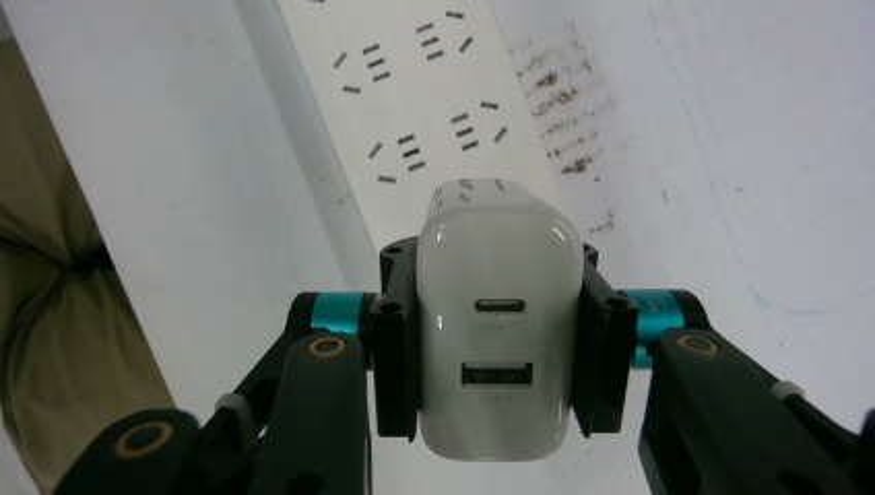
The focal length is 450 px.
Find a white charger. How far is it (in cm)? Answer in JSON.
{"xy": [500, 250], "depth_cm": 8.2}
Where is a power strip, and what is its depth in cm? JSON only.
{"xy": [411, 75], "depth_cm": 19.5}
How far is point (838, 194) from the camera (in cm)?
22.7
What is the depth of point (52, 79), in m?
0.223
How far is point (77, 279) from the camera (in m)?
0.375
